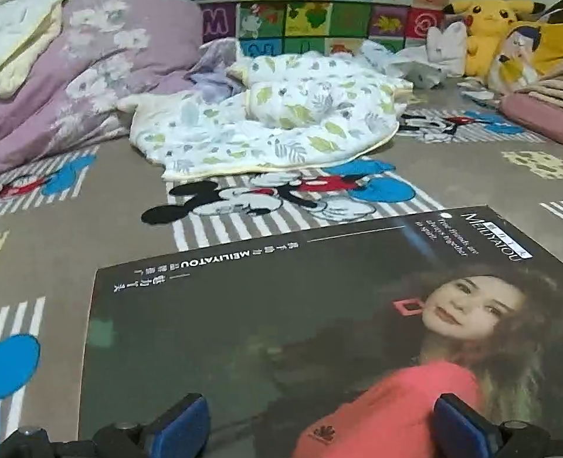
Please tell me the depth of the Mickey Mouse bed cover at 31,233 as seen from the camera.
22.5 inches.

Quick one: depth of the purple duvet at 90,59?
36.9 inches.

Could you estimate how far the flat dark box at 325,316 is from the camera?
8.0 inches.

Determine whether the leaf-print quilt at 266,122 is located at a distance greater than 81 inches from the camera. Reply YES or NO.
NO.

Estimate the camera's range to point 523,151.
31.3 inches.

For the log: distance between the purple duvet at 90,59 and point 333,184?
28.1 inches.

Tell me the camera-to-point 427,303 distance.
8.2 inches.

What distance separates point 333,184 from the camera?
25.0 inches.

